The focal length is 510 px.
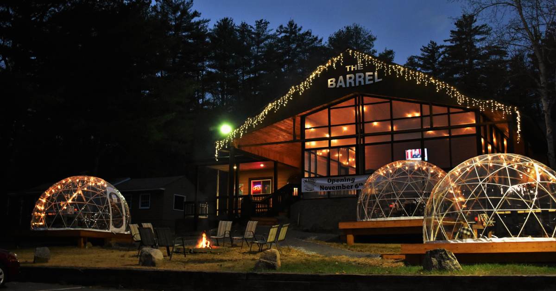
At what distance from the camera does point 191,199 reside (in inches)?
1318

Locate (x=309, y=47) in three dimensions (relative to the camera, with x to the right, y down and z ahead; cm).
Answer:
(301, -948, 4944)

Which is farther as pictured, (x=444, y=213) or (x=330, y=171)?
(x=330, y=171)

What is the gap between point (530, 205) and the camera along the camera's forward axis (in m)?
9.70

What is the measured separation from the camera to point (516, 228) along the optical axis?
31.3 feet

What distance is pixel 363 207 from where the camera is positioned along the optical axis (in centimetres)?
1697

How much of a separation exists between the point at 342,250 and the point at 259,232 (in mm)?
5019

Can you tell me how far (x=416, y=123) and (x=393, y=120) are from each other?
99cm

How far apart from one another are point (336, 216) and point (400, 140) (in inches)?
191

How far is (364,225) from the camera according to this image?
1505 cm

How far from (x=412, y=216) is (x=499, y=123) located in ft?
17.5

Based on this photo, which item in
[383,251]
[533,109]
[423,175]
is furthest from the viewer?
[533,109]

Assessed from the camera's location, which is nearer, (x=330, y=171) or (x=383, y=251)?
(x=383, y=251)

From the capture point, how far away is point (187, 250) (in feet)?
45.9

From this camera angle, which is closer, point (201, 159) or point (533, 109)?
point (201, 159)

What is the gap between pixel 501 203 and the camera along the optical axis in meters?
9.88

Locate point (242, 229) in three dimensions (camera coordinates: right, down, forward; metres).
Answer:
(-1.42, 3.32, 20.36)

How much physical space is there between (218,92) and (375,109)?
2529cm

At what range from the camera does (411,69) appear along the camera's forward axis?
21375 mm

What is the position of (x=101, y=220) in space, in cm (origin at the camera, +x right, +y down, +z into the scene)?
(-599, 254, 1741)

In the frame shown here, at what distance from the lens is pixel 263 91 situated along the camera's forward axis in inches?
1743

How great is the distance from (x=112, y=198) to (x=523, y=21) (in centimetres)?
1561

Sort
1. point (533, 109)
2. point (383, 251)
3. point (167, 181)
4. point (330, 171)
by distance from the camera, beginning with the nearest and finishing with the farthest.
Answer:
point (383, 251) < point (330, 171) < point (167, 181) < point (533, 109)
